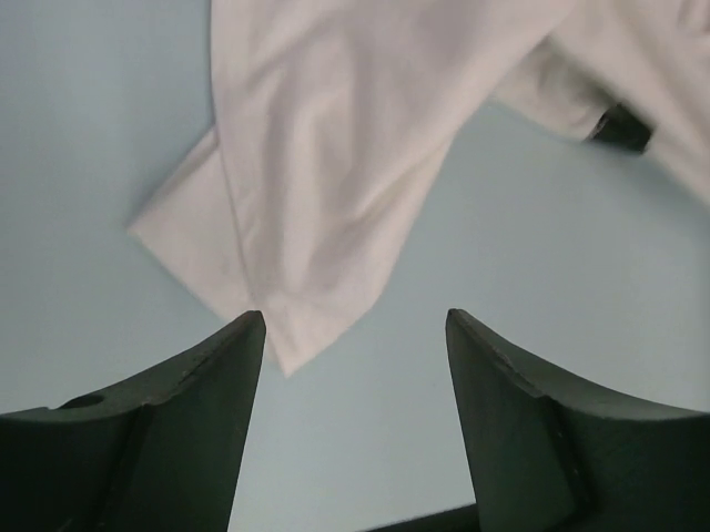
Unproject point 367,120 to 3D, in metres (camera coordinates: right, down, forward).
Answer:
(0.006, -0.097, 0.280)

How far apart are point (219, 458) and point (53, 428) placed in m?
0.063

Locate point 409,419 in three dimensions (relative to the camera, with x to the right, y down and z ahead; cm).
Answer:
(3.7, 11.0, 31.6)

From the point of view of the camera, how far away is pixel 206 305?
27.6cm

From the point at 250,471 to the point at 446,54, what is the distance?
0.966 ft

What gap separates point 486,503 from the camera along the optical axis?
109mm

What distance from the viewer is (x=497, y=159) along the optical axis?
0.302 meters

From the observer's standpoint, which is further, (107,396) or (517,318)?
(517,318)

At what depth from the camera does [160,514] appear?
77 mm

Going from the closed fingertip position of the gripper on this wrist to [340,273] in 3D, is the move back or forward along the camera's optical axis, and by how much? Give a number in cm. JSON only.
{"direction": "forward", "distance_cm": 14.2}

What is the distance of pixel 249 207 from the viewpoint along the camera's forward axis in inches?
10.78

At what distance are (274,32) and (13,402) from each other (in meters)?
0.275

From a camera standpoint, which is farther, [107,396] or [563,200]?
[563,200]

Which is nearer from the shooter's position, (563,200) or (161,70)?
(161,70)

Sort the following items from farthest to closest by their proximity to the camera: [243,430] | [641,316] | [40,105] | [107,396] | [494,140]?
[641,316], [494,140], [40,105], [243,430], [107,396]

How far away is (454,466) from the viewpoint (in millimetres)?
330

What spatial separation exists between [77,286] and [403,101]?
22.7 centimetres

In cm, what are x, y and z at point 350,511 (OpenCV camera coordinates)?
(-0.7, 17.9, 31.8)

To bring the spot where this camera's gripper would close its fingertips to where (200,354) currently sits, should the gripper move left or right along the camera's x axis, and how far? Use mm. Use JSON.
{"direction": "left", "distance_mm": 36}

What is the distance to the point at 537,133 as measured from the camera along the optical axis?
306mm

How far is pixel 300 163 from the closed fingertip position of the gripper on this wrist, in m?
0.157

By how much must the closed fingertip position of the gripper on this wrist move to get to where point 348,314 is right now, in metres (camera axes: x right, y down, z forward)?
(-0.005, 0.013, 0.147)

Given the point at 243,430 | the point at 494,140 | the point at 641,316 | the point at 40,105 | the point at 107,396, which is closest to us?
the point at 107,396

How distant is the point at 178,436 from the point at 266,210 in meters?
0.208

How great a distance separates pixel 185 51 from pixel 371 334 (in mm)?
212

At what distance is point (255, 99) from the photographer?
0.265m

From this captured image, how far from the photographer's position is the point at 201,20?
0.831 feet
